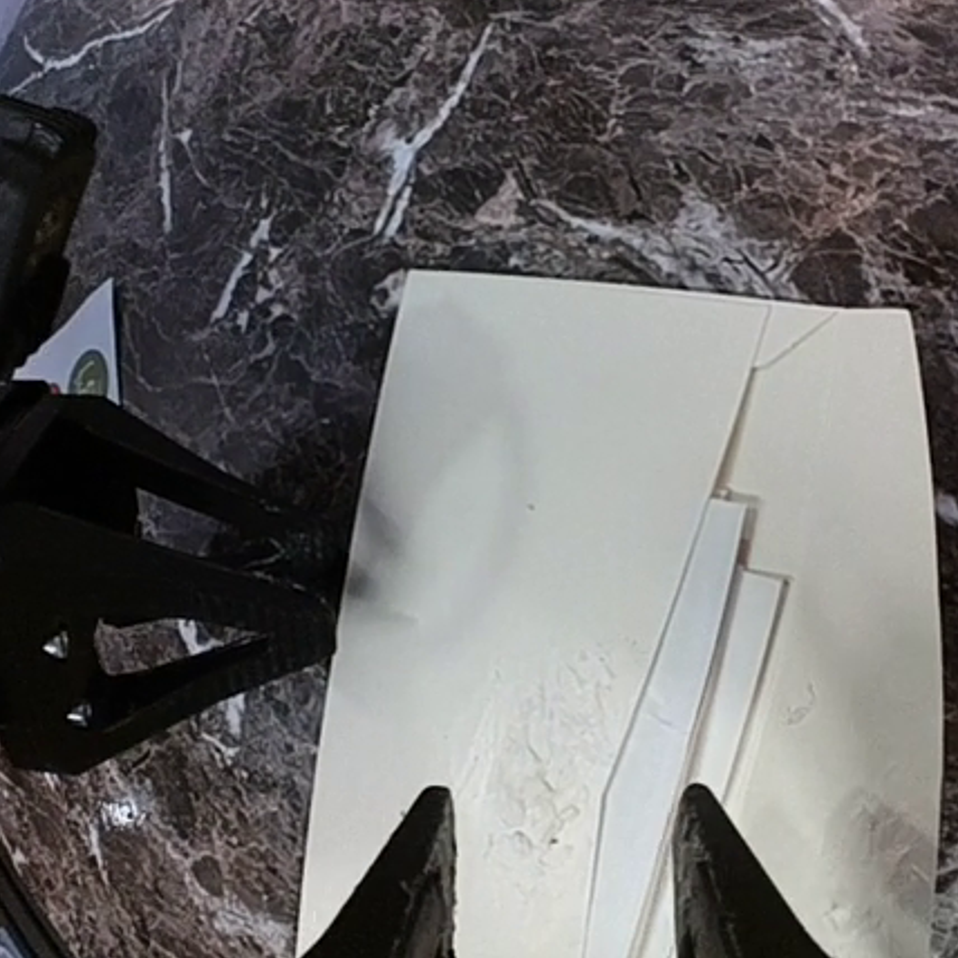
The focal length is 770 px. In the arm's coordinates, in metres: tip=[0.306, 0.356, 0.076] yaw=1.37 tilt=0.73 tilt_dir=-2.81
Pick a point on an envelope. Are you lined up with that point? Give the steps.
Envelope: at (515, 562)
Going straight down, the gripper lands at: (690, 726)
Offset right in the image ≈ -0.041 m
Offset up in the image ≈ 0.035 m
Image right, in the arm's axes = (cos(yaw), sin(yaw)) = (cos(1.37), sin(1.37)) = (0.199, 0.980)
Image up, in the arm's axes = (-sin(yaw), cos(yaw)) = (-0.980, 0.199)
Move = offset right * image right + offset up * image up = -0.041 * (0.199, 0.980) + 0.035 * (-0.980, 0.199) = (-0.042, -0.033) m
Goal = tip + move = (0.306, 0.356) + (-0.042, -0.033) = (0.264, 0.323) m
Length of the move = sqrt((-0.042)^2 + (-0.033)^2) = 0.053 m
Lined up (within 0.02 m)? 0.053 >= 0.02, so no
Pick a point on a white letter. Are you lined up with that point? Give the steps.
White letter: at (683, 672)
Going straight down, the gripper lands at: (690, 726)
Offset right in the image ≈ -0.001 m
Offset up in the image ≈ 0.012 m
Image right, in the arm's axes = (cos(yaw), sin(yaw)) = (cos(1.37), sin(1.37)) = (0.199, 0.980)
Image up, in the arm's axes = (-sin(yaw), cos(yaw)) = (-0.980, 0.199)
Move = offset right * image right + offset up * image up = -0.001 * (0.199, 0.980) + 0.012 * (-0.980, 0.199) = (-0.012, 0.001) m
Goal = tip + move = (0.306, 0.356) + (-0.012, 0.001) = (0.294, 0.357) m
Length of the move = sqrt((-0.012)^2 + 0.001^2) = 0.012 m
Lined up (within 0.02 m)? 0.012 < 0.02, so yes
